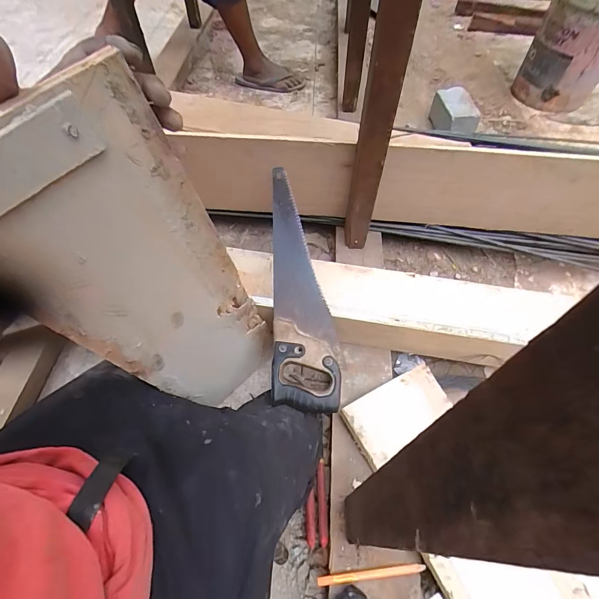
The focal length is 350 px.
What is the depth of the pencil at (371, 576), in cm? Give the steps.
Edges: (317, 581), (426, 567)
Real span across the view ≈ 16.3 cm
Span in the image = √((426 - 317)² + (581 - 567)²) = 110 px
Depth = focal length × real span / span in the image = 350 × 16.3 / 110 = 51.9 cm
